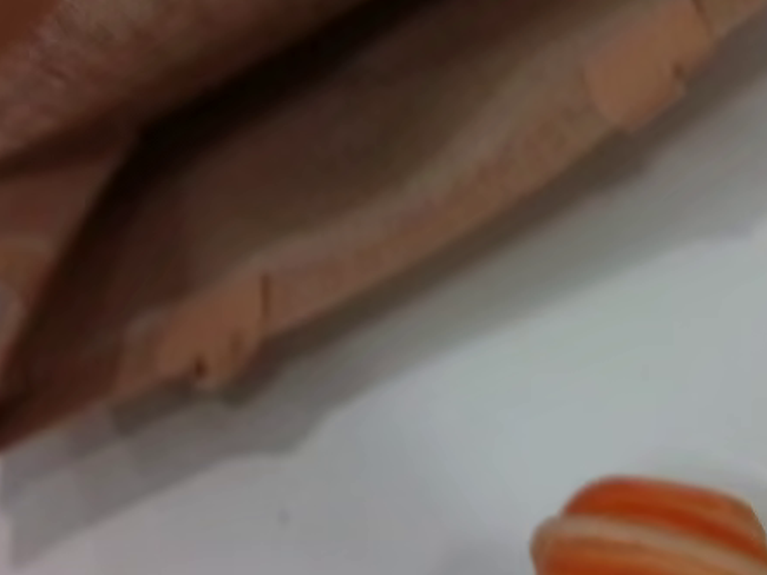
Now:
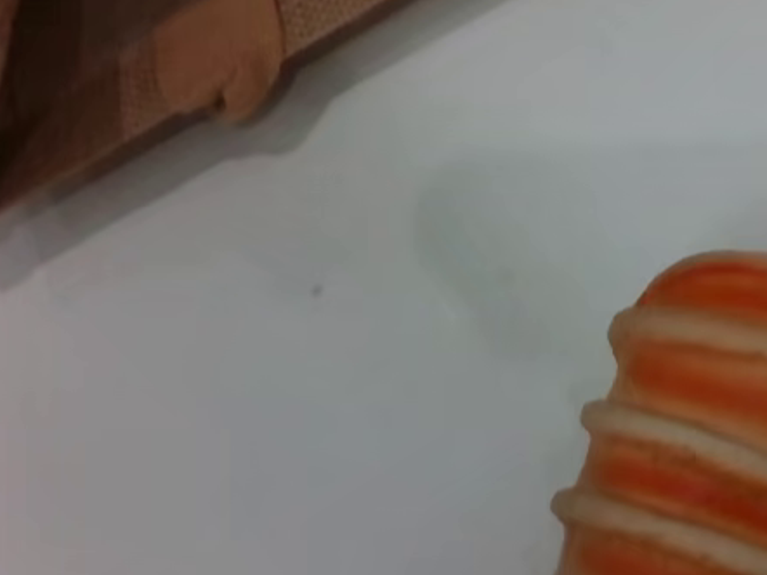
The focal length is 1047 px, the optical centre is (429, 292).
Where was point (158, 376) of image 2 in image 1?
[120, 574]
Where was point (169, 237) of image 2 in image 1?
[146, 457]
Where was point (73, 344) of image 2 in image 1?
[50, 548]
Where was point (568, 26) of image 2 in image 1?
[484, 300]
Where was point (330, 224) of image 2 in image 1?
[282, 448]
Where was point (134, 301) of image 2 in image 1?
[108, 511]
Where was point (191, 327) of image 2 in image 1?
[154, 532]
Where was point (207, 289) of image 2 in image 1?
[172, 500]
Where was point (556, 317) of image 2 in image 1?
[459, 523]
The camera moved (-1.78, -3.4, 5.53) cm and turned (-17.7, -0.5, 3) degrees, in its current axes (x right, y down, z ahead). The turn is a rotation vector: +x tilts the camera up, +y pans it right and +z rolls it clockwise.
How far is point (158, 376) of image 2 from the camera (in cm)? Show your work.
In image 1: (120, 574)
Lens distortion: small
With the camera's turn undone = (120, 574) rotated by (17.7, 0.5, -3) degrees = (147, 259)
Disparity in y = 259 − 376 = -117 px
Pixels from centre = 259 − 292 = -33 px
Depth = (focal length × move down − pixels from centre × move ahead) ÷ disparity = (1047 × (-3.4) − (-33) × 5.53) ÷ (-117) = (-3559.8 − (-182.49)) ÷ (-117) = -3377.31 ÷ (-117) = 28.9 cm
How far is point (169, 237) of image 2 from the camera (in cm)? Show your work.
In image 1: (146, 457)
Lens distortion: small
With the camera's turn undone = (146, 457) rotated by (17.7, 0.5, -3) degrees = (157, 145)
Disparity in y = 145 − 237 = -92 px
Pixels from centre = 145 − 292 = -147 px
Depth = (focal length × move down − pixels from centre × move ahead) ÷ disparity = (1047 × (-3.4) − (-147) × 5.53) ÷ (-92) = (-3559.8 − (-812.91)) ÷ (-92) = -2746.89 ÷ (-92) = 29.9 cm
